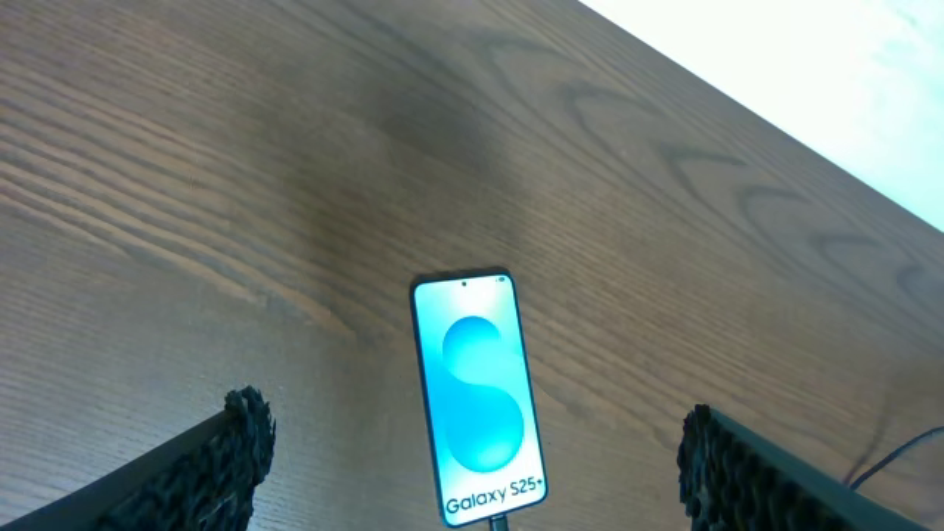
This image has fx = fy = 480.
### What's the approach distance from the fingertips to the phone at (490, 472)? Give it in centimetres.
~15 centimetres

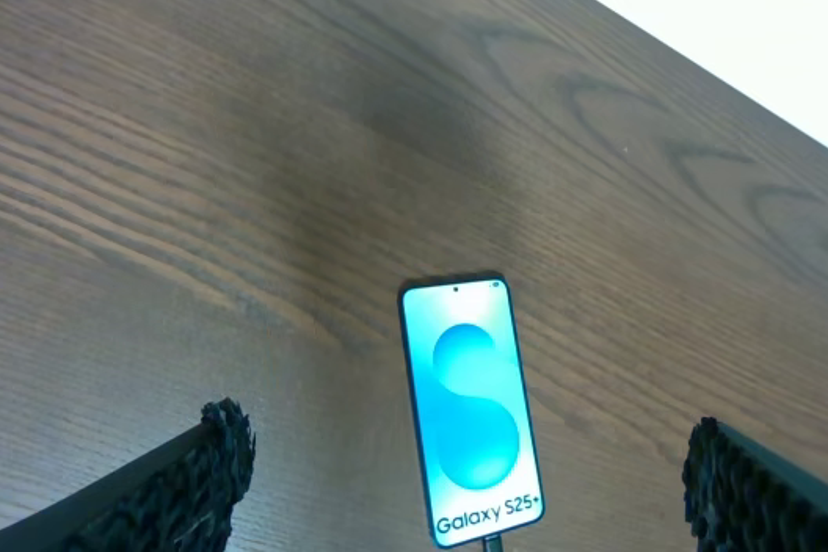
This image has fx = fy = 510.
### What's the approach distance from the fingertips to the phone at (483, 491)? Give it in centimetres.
~15 centimetres

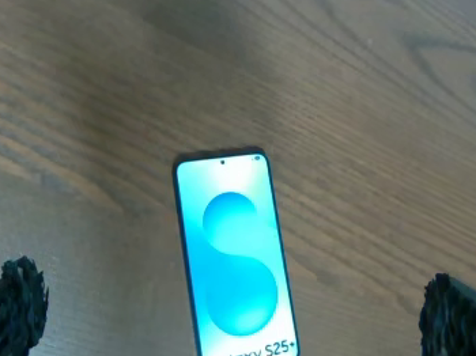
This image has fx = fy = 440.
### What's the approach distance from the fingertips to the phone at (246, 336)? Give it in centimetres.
~15 centimetres

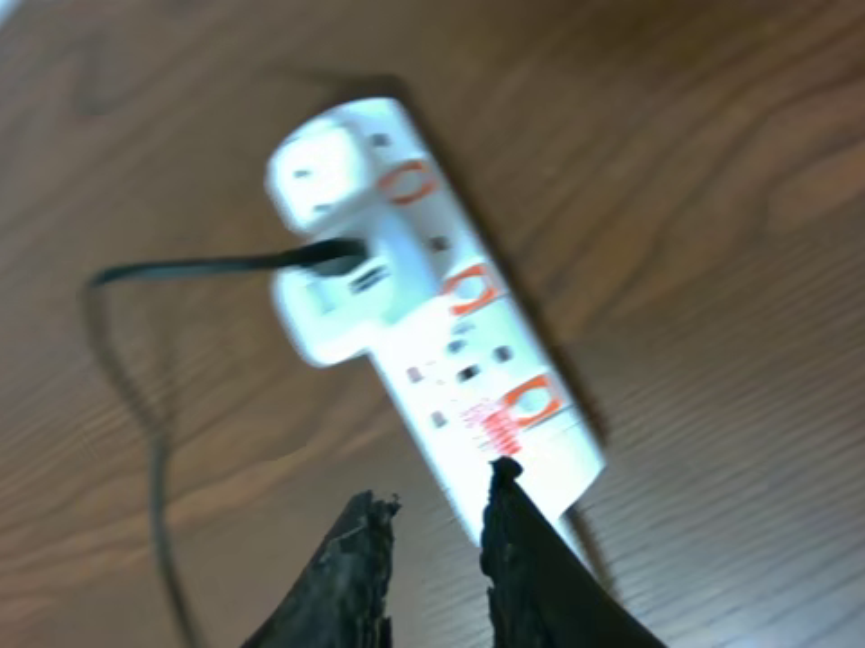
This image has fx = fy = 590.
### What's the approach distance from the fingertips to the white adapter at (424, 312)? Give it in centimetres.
~16 centimetres

